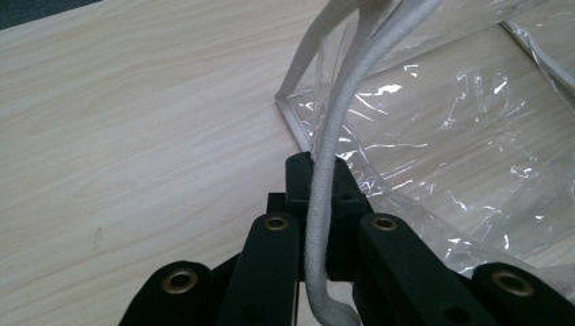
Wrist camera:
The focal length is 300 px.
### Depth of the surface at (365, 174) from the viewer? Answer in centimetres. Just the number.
24.2

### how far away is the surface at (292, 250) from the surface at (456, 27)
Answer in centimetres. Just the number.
32.0

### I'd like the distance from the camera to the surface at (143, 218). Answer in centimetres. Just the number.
22.6

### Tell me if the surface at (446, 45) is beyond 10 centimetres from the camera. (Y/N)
Y

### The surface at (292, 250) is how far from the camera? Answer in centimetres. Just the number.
6.7

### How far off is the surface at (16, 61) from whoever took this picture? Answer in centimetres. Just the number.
26.2

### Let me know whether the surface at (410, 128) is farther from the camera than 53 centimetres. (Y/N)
N

